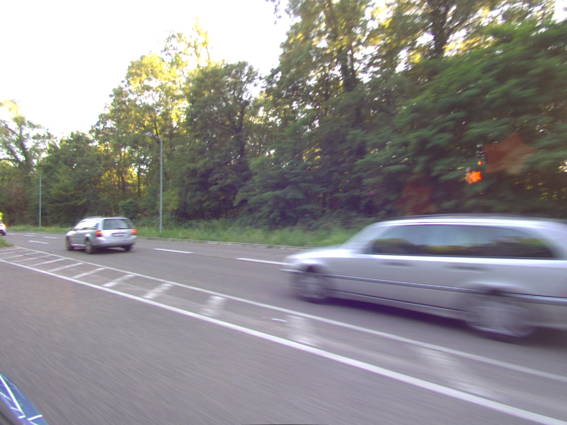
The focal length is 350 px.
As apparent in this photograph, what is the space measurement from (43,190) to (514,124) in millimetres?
53622

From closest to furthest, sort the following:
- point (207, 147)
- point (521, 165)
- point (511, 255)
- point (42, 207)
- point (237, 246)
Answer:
1. point (511, 255)
2. point (521, 165)
3. point (237, 246)
4. point (207, 147)
5. point (42, 207)

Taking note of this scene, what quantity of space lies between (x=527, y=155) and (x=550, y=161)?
86cm

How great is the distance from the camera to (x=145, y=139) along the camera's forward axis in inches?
1610

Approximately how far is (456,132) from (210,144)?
19812 mm

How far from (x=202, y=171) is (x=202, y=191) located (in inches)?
235

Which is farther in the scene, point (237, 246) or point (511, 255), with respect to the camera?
point (237, 246)

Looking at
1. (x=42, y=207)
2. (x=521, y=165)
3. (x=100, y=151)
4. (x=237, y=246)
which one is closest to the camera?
(x=521, y=165)

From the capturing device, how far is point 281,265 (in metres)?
10.3

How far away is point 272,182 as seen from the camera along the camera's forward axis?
23475mm

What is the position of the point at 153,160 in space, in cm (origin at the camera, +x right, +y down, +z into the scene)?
(-1378, -540, 3783)

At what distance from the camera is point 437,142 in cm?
1491

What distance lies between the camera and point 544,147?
13.3 meters

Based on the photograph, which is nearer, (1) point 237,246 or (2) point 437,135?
(2) point 437,135

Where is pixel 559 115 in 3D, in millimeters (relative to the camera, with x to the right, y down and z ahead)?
(11105, -3776, 14117)

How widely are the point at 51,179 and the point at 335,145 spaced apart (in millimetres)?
45406

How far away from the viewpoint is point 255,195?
25111 millimetres

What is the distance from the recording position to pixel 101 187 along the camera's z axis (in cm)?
5831

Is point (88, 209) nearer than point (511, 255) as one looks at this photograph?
No

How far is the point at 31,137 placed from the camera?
2269 inches

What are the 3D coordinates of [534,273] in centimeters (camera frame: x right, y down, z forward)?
(263, 62, 369)

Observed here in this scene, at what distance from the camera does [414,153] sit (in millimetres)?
16026

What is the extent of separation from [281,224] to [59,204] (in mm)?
38301
